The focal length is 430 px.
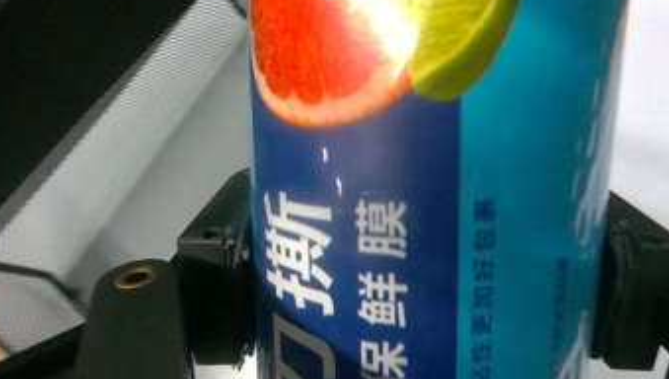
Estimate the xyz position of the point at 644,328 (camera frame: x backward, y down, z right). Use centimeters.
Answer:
(-7.0, 2.4, 5.3)

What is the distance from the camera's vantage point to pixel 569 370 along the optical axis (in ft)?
0.208

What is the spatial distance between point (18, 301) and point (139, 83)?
0.223 meters

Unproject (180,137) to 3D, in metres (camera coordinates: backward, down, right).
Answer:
(-0.401, -0.048, -0.140)

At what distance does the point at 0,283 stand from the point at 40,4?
0.265 m

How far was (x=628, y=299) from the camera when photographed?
0.069m

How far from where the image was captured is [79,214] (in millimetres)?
407

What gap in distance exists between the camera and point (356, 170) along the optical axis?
2.07 inches

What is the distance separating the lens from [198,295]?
74 millimetres

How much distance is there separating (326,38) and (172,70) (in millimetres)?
427

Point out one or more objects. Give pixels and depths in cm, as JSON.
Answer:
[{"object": "box", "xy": [431, 174], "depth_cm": 5.1}]

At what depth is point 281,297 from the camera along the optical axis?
0.065m

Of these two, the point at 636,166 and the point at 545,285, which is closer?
the point at 545,285

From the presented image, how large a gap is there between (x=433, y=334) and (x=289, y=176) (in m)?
0.028

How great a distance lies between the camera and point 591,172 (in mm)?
57

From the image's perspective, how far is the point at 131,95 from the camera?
1.447ft

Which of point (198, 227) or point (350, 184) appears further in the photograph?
point (198, 227)

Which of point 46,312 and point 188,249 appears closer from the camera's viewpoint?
point 188,249
